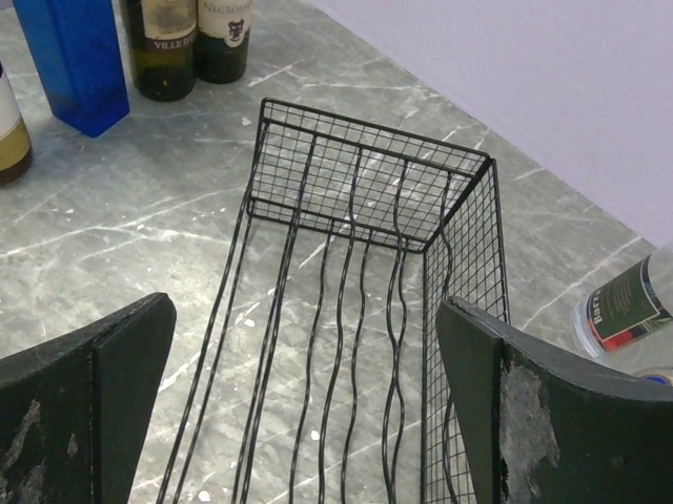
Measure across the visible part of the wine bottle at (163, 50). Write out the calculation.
Actual size ≈ 6.4 cm
Opposite edges: (130, 50), (192, 50)
Size in the image = 192 - 130 = 62 px
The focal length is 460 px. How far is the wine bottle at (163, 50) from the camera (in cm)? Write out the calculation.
Distance = focal length * actual size / size in the image = 460 * 6.4 / 62 = 47.5 cm
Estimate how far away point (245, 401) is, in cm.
37.5
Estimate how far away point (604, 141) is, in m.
0.56
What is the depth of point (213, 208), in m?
0.47
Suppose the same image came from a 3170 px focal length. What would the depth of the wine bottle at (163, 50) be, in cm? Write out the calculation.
Distance = focal length * actual size / size in the image = 3170 * 6.4 / 62 = 327.2 cm
